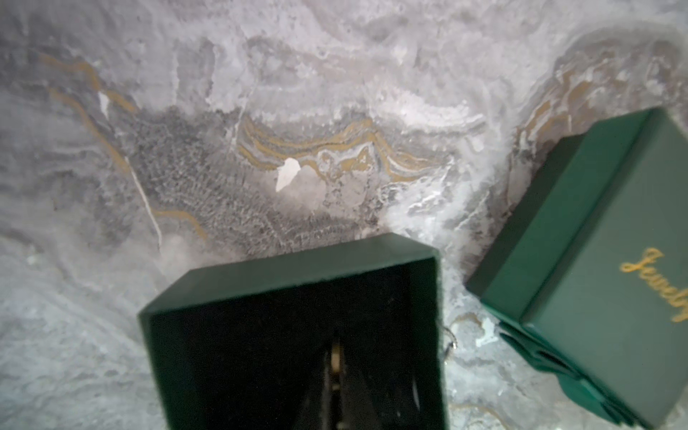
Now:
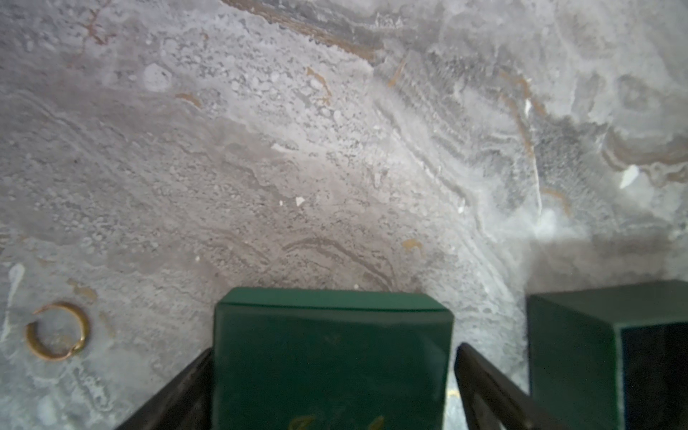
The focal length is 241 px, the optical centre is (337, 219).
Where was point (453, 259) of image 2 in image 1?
[38, 324]
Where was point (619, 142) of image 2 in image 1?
[263, 131]
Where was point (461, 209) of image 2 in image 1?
[31, 258]
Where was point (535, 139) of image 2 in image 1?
[127, 146]
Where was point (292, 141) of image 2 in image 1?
out of view
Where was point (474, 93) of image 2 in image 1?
[4, 95]
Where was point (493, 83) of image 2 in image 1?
[34, 75]
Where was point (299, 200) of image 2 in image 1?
out of view
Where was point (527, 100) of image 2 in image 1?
[100, 93]
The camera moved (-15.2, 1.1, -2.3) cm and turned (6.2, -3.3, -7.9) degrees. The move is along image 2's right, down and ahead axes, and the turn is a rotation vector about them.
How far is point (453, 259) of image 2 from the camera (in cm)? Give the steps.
In image 1: (38, 324)
Lens distortion: small
With the camera's turn undone = (38, 324) rotated by (-6.2, 3.3, 7.9) degrees = (47, 307)
Shift in x = 47 - 453 = -406 px
Pixels from centre = 47 - 337 = -290 px
Depth = (focal length × move right - pixels from centre × move ahead) / shift = (241 × (-15.2) - (-290) × (-2.3)) / (-406) = (-3663.2 - 667) / (-406) = -4330.2 / (-406) = 10.7 cm
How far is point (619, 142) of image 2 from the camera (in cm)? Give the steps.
In image 1: (263, 131)
Lens distortion: small
With the camera's turn undone = (263, 131) rotated by (-6.2, 3.3, 7.9) degrees = (291, 153)
Shift in x = 291 - 619 = -328 px
Pixels from centre = 291 - 337 = -46 px
Depth = (focal length × move right - pixels from centre × move ahead) / shift = (241 × (-15.2) - (-46) × (-2.3)) / (-328) = (-3663.2 - 105.8) / (-328) = -3769 / (-328) = 11.5 cm
